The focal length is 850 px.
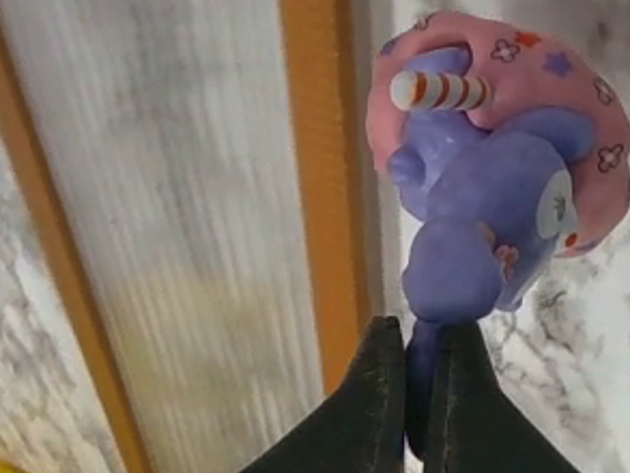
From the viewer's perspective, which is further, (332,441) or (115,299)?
(115,299)

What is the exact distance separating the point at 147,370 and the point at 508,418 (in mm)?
407

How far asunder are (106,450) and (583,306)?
0.44 meters

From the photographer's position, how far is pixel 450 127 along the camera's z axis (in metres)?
0.15

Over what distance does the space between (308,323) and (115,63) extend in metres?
0.13

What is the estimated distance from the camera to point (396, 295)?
0.31 m

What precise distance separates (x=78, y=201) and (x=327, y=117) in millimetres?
193

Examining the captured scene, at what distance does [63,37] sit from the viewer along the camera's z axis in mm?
348

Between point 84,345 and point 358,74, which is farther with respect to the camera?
point 84,345

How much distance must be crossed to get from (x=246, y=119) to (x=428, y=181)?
0.547ft

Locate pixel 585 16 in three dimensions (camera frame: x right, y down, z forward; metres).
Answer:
(0.068, -0.056, 0.205)

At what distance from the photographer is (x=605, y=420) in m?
0.28

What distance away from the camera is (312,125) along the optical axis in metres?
0.26

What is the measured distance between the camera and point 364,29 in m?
0.24

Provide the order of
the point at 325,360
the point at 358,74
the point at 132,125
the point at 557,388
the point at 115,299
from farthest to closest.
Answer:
the point at 115,299 → the point at 132,125 → the point at 325,360 → the point at 557,388 → the point at 358,74

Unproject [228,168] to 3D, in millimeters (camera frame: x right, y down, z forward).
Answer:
(-32, -26, 336)

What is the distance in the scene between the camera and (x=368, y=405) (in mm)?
102

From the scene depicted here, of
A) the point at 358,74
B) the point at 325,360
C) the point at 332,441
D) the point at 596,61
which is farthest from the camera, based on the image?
the point at 325,360

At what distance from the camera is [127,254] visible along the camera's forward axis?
1.392 ft

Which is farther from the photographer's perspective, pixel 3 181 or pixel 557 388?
pixel 3 181

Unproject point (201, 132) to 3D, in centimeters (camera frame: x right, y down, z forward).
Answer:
(-4.2, -4.0, 33.3)

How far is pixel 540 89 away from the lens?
0.16 m

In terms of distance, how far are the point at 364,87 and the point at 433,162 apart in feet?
0.34
